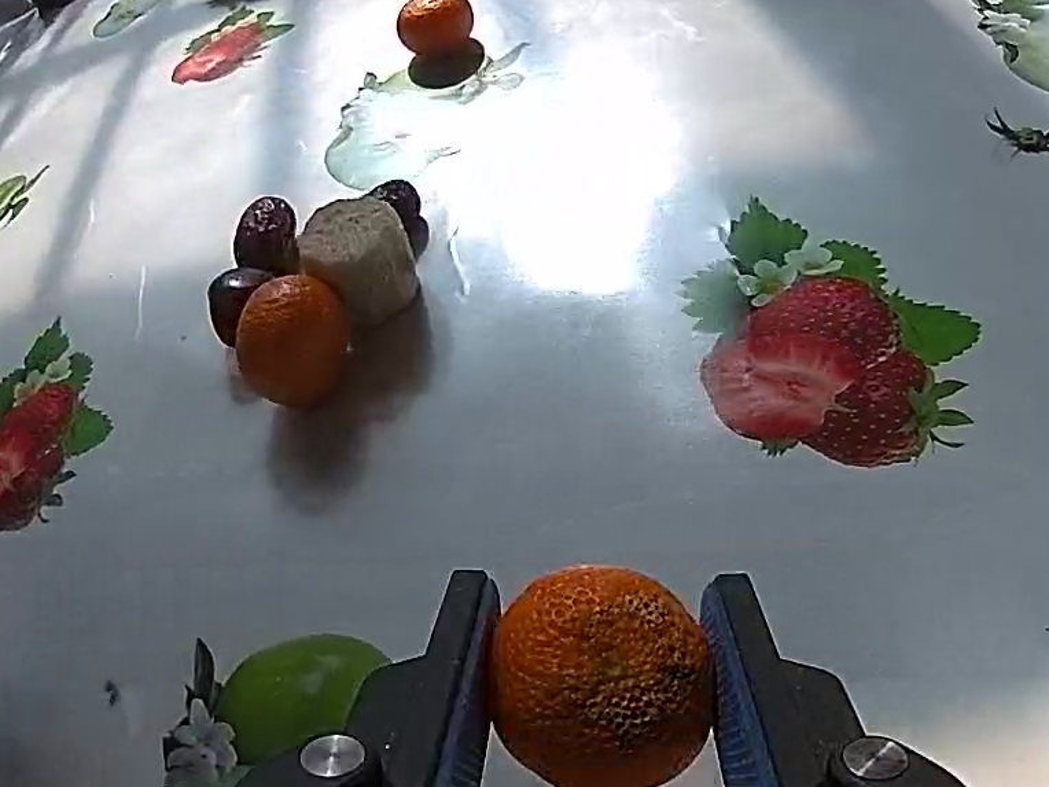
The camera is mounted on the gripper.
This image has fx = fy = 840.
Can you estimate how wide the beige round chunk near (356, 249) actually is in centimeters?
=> About 2.6 cm.
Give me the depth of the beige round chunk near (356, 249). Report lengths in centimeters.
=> About 22.5 cm.
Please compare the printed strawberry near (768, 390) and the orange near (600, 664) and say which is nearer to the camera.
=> The orange.
